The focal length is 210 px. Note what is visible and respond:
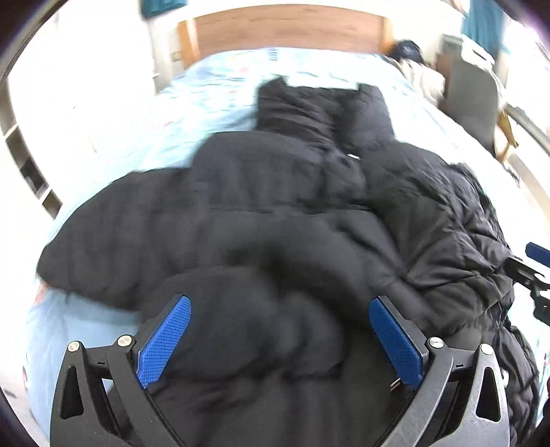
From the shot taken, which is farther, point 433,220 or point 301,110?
point 301,110

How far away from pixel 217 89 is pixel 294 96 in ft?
1.89

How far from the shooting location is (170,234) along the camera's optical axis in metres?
0.21

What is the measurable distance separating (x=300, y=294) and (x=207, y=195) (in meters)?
0.16

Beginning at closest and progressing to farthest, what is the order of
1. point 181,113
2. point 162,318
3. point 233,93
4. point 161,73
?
point 162,318 < point 181,113 < point 233,93 < point 161,73

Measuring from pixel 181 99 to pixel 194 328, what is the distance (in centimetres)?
92.0

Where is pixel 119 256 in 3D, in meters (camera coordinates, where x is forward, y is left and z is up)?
(0.202, 0.192, -0.026)

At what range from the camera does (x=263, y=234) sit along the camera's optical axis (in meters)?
0.20

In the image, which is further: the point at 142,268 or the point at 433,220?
the point at 142,268

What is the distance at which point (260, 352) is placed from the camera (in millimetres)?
134

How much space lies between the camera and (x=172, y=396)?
0.369 ft

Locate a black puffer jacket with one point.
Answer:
(292,213)

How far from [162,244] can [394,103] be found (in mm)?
798

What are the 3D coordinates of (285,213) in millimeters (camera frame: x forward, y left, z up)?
(230, -8, 23)

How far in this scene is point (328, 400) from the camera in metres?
0.11

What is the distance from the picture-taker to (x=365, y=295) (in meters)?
0.14

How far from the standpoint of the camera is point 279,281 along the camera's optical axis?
165 millimetres

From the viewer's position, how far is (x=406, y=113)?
1.672ft
